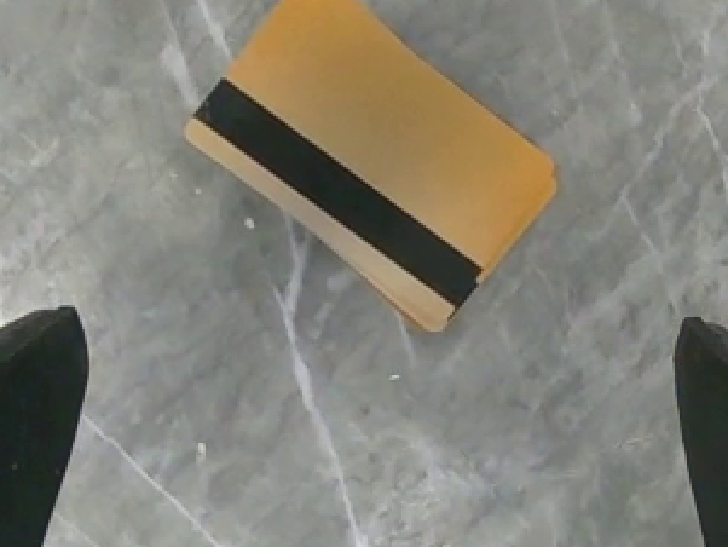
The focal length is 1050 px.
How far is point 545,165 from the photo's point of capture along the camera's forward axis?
0.284 m

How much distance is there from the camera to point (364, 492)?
0.960 ft

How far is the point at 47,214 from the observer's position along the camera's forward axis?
0.277 meters

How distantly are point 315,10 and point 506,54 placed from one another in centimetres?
5.5

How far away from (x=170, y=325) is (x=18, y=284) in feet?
0.133

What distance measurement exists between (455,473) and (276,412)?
53 mm

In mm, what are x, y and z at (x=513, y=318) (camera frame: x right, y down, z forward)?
(42, 12, 294)

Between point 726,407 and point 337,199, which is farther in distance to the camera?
point 337,199

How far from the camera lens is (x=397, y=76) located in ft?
0.909

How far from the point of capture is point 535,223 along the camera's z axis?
0.292 metres

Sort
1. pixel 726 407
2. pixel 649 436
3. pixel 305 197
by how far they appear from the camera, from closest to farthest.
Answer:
pixel 726 407
pixel 305 197
pixel 649 436

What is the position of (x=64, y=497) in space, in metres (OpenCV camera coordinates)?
(-0.079, 0.059, 0.283)

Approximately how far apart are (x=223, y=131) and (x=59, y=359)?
0.136m

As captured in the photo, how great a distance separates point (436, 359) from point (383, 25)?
3.64 inches

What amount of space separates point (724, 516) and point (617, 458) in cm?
17.8

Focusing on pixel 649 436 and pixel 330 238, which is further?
pixel 649 436

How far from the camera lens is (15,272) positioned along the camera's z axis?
277mm

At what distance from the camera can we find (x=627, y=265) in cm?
29.6

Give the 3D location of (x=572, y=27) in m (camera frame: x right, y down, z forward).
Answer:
(0.059, -0.069, 0.289)

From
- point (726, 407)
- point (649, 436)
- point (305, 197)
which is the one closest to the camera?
point (726, 407)

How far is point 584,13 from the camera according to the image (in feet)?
0.949

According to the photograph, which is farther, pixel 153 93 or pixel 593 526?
pixel 593 526

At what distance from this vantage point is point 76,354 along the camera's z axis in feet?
0.503
